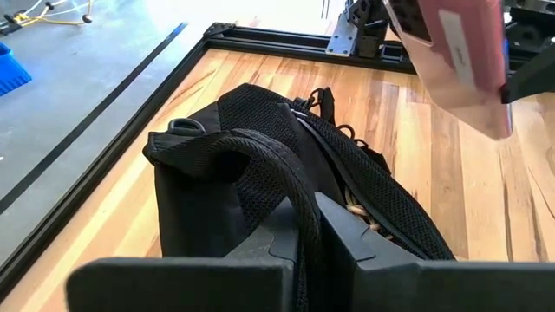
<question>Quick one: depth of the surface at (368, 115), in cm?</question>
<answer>51.8 centimeters.</answer>
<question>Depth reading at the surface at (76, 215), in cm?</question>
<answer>42.3 centimeters.</answer>
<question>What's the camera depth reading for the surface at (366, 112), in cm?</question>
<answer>52.5 centimeters.</answer>
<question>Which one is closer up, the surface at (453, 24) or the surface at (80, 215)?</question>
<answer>The surface at (453, 24).</answer>
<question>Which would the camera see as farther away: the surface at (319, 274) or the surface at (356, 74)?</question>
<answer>The surface at (356, 74).</answer>
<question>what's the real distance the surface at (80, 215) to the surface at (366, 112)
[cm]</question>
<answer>50.8 centimeters.</answer>
